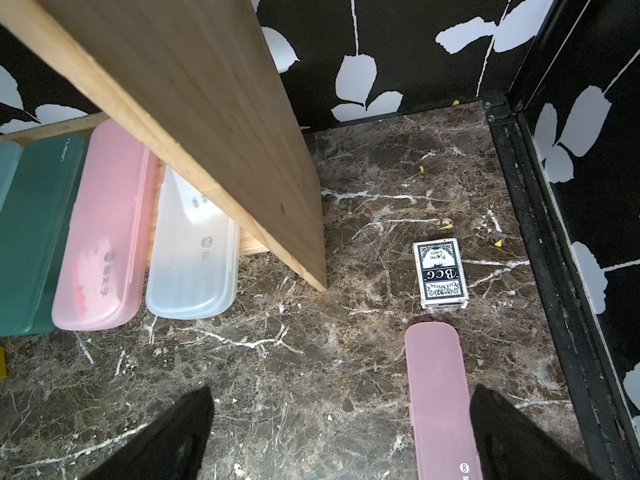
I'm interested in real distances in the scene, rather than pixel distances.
Input: Now find how far pixel (633, 49) is from pixel (416, 142). Reply in plain English.
Output: About 10.9 inches, straight-line.
Input: Now find how far pixel (137, 407) is from pixel (347, 271). Reply in plain English.
Output: About 15.7 inches, straight-line.
Input: Now find how far pixel (198, 94) is from pixel (615, 116). Reply in plain English.
Output: About 19.3 inches, straight-line.
Input: Need depth of pixel (198, 94) from the camera. Reply in plain English.
Output: Roughly 5.8 inches from the viewpoint.
Input: How far from the camera would you say pixel (416, 142) is? Reply in plain English.
Output: I'd say 19.4 inches.
Input: Where along the depth axis is pixel (633, 49), counting from the camera? Reply in plain English.
Output: Maybe 11.8 inches.
Input: Tell me the distance from the camera to pixel (137, 407). Reply in plain English.
Output: Close to 17.7 inches.
